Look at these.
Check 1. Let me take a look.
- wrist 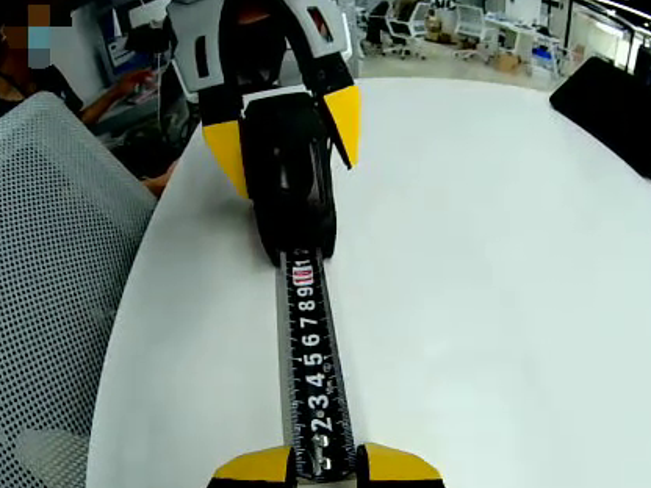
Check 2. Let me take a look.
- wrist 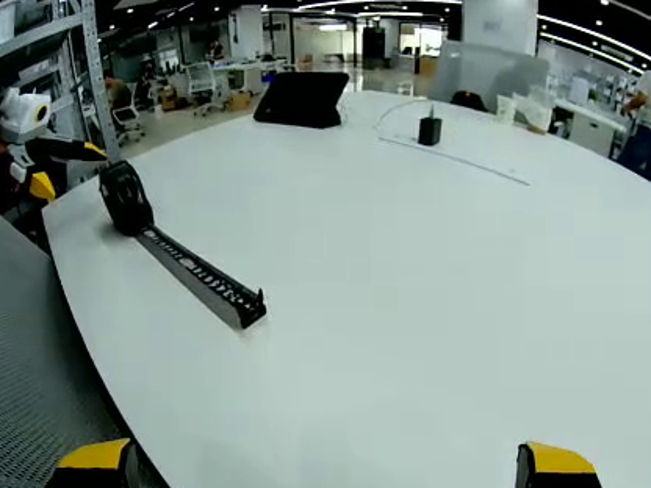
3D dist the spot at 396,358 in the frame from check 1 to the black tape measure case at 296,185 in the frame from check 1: 10.2 cm
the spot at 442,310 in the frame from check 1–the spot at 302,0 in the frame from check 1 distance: 19.2 cm
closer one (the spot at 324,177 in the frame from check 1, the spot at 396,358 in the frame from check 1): the spot at 396,358 in the frame from check 1
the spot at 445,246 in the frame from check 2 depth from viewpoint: 31.7 cm
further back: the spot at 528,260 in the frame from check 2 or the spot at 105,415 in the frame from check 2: the spot at 528,260 in the frame from check 2
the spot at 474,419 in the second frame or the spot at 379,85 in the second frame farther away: the spot at 379,85 in the second frame
